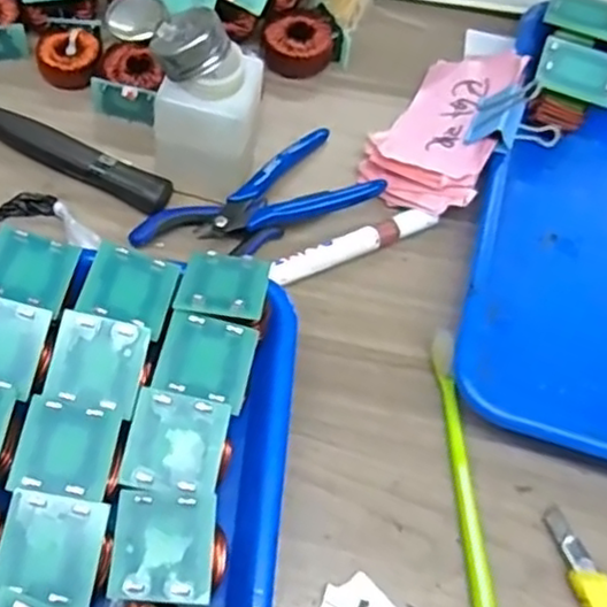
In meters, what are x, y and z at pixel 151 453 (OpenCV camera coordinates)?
(-0.072, 0.070, 0.349)

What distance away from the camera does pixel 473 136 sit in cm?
49.3

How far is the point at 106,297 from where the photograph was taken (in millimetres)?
380

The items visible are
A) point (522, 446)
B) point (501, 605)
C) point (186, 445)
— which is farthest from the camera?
point (522, 446)

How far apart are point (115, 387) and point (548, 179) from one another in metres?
0.320

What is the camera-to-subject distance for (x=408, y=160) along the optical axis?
48.2cm

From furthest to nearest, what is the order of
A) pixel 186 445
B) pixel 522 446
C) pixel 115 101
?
1. pixel 115 101
2. pixel 522 446
3. pixel 186 445

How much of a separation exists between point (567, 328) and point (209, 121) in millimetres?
242

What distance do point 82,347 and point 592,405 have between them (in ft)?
0.922

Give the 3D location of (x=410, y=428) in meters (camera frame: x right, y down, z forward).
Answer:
(0.056, 0.067, 0.422)

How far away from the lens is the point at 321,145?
1.695ft

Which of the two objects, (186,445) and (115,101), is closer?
(186,445)

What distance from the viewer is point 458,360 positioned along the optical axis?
16.66 inches

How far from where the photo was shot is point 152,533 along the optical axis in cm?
33.1

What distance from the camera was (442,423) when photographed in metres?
0.428

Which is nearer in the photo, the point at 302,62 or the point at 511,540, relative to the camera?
the point at 511,540

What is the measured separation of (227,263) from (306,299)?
6.9 cm

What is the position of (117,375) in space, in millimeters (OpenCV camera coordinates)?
(-92, 35, 362)

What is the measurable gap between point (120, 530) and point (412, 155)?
0.952 ft

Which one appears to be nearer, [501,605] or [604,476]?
[501,605]

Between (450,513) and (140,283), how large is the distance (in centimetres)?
20.0

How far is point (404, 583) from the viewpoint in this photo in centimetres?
38.6

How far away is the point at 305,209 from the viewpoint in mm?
462
